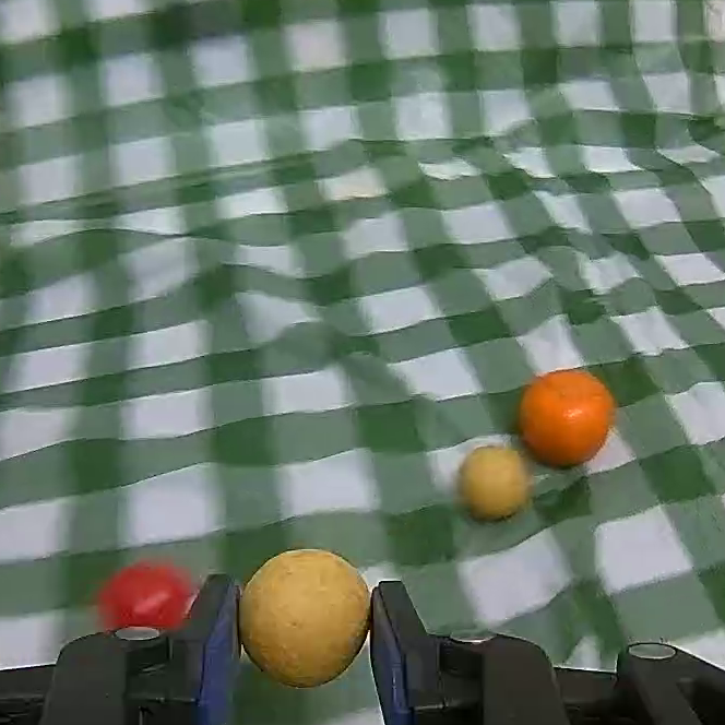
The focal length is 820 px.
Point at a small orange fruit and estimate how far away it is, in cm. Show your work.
Position in the image: (565, 412)
Edges: (531, 383), (598, 449)
Span in the image = √((598 − 531)² + (449 − 383)²) = 94 px
Real span ≈ 3.6 cm
Distance = focal length × real span / span in the image = 820 × 3.6 / 94 = 31.4 cm
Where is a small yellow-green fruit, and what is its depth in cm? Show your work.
Position in the image: (304, 604)
Edges: (304, 549), (304, 687)
Span in the image = 687 − 549 = 138 px
Real span ≈ 2.4 cm
Distance = focal length × real span / span in the image = 820 × 2.4 / 138 = 14.3 cm
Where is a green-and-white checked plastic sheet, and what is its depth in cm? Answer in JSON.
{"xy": [73, 127], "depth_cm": 49.3}
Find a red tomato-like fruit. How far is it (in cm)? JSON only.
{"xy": [146, 594], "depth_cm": 24.9}
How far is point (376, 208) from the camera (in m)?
0.455
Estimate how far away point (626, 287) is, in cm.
38.5
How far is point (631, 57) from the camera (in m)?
0.494
